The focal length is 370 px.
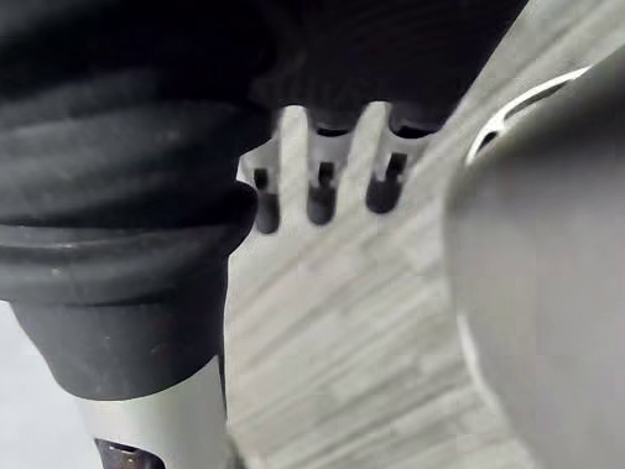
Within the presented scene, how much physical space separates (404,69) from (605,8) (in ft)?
1.982

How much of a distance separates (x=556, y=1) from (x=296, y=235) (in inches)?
20.05

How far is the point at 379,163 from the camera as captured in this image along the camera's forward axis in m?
0.173

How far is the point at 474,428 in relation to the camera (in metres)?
0.579

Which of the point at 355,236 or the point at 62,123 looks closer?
the point at 62,123

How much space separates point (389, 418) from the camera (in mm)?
646

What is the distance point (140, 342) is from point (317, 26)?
0.063m

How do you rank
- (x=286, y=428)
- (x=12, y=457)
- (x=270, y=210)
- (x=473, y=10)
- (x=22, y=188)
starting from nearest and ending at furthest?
(x=22, y=188) → (x=473, y=10) → (x=270, y=210) → (x=12, y=457) → (x=286, y=428)

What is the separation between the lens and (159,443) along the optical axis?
0.066 m

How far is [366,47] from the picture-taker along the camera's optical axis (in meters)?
0.080

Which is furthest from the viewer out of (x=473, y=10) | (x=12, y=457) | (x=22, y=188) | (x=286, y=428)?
(x=286, y=428)

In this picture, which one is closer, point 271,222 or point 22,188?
point 22,188

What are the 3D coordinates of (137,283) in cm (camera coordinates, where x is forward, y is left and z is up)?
(5.3, 2.6, -0.7)

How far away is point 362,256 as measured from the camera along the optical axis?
673 millimetres

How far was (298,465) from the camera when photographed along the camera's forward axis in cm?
74.1

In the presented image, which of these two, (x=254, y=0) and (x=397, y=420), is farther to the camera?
(x=397, y=420)

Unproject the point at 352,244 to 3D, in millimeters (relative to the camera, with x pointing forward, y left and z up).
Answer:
(683, -70, -19)

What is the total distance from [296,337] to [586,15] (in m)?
0.657

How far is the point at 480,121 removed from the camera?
1.925 ft

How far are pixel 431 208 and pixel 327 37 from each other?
0.574 metres

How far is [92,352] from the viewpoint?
5.6cm

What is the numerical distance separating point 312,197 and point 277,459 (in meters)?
0.765

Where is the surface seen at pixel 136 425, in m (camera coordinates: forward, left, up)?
(0.062, 0.032, -0.034)
